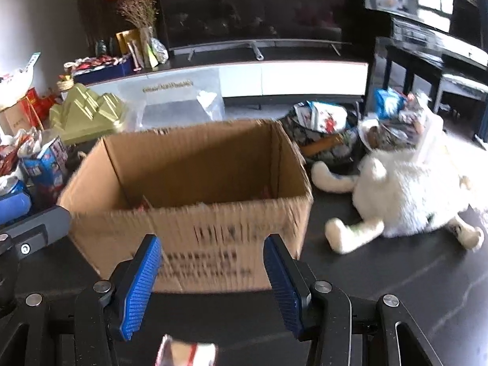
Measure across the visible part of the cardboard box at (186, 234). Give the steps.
True size ≈ 20.1 cm
Endpoints: (181, 128), (190, 292)
Size in pixels = √((190 - 181)² + (292 - 128)²) = 164 px
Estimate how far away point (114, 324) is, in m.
0.061
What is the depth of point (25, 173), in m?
0.365
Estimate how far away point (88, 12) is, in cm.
131.3
